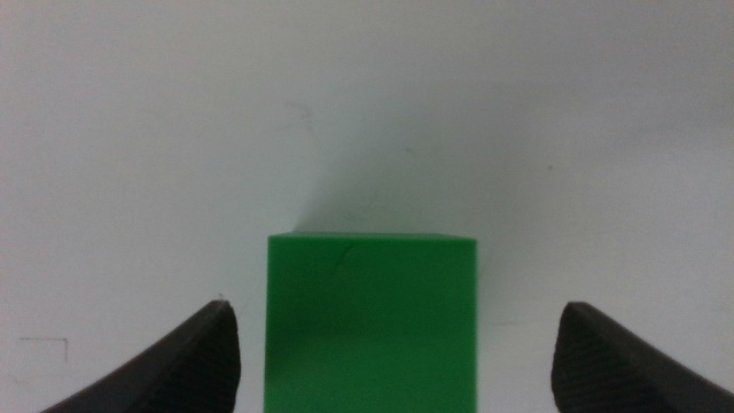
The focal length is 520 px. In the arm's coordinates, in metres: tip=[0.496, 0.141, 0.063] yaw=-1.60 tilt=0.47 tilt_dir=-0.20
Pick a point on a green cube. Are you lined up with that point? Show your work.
Green cube: pixel (372, 318)
Where the gripper would land: (391, 349)
Offset right in the image: about -0.005 m
Offset up in the image: about 0.007 m
Image right, in the arm's axes = (cos(yaw), sin(yaw)) = (cos(-1.60), sin(-1.60)) = (-0.029, -1.000)
Image up, in the arm's axes = (-sin(yaw), cos(yaw)) = (1.000, -0.029)
Move = offset right * image right + offset up * image up = -0.005 * (-0.029, -1.000) + 0.007 * (1.000, -0.029) = (0.007, 0.005) m
Target = tip + move = (0.496, 0.141) + (0.007, 0.005) = (0.503, 0.146) m
Length of the move = sqrt(0.007^2 + 0.005^2) = 0.009 m
Lined up (within 0.02 m)? 0.009 < 0.02, so yes
